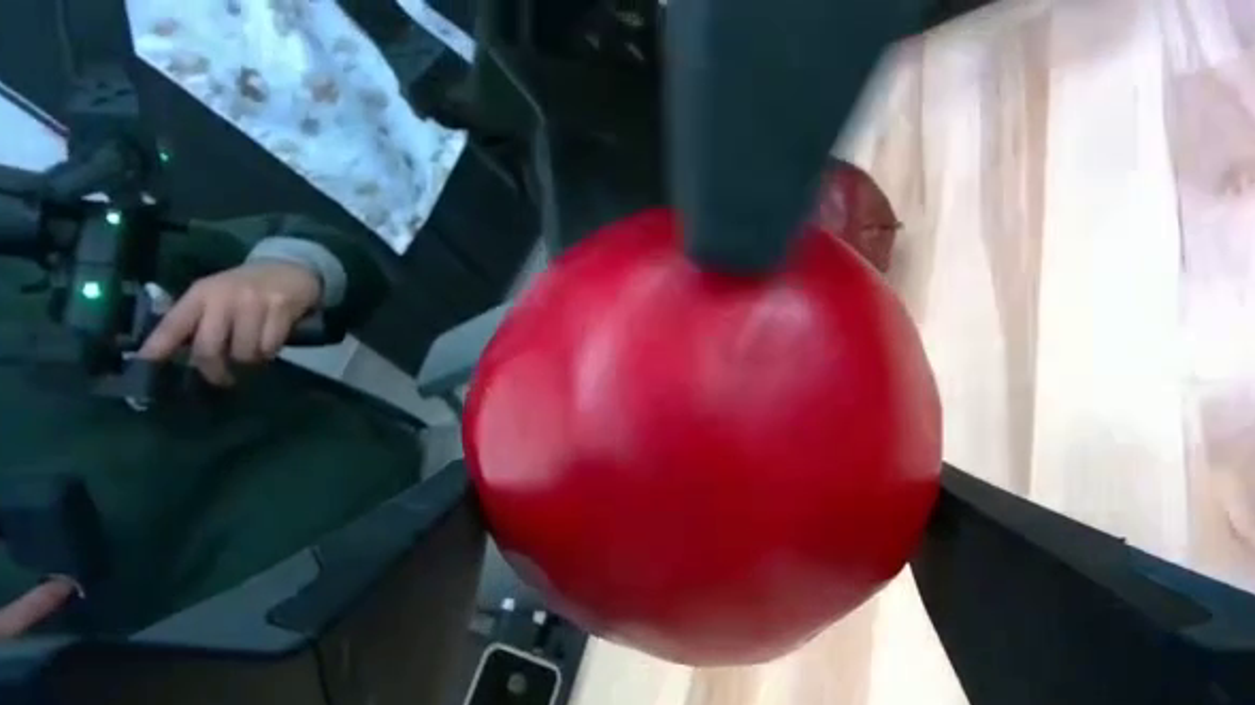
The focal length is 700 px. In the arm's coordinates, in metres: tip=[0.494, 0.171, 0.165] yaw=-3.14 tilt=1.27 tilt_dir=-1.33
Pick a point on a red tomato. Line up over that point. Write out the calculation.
Red tomato: pixel (704, 414)
Spot straight below the gripper: (714, 497)
Error right in the image: about 0.016 m
Error up in the image: about -0.014 m, after correcting for the viewing angle (in raw pixels, the point is above the landing spot)
Image right, in the arm's axes = (cos(yaw), sin(yaw)) = (cos(-3.14), sin(-3.14)) = (-1.000, -0.002)
Image up, in the arm's axes = (-sin(yaw), cos(yaw)) = (0.002, -1.000)
Move = error right * image right + error up * image up = 0.016 * (-1.000, -0.002) + (-0.014) * (0.002, -1.000) = (-0.016, 0.014) m
New position = tip + move = (0.494, 0.171) + (-0.016, 0.014) = (0.478, 0.185) m
Distance to move = sqrt((-0.016)^2 + 0.014^2) = 0.021 m
Lined up before the move (within 0.02 m)? 0.021 >= 0.02, so no
